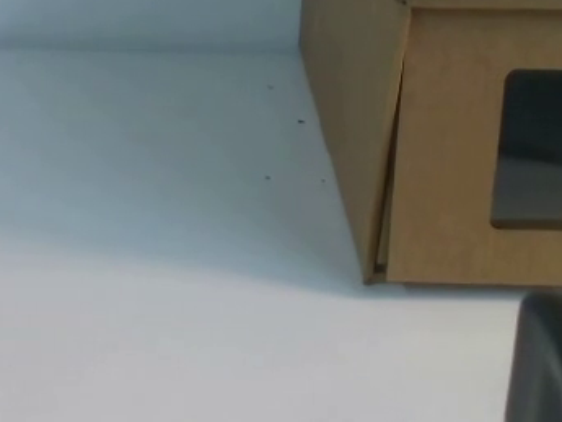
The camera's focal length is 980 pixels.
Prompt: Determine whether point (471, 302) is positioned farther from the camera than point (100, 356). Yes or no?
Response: yes

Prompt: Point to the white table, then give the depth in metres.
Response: (30, 294), 0.421 metres

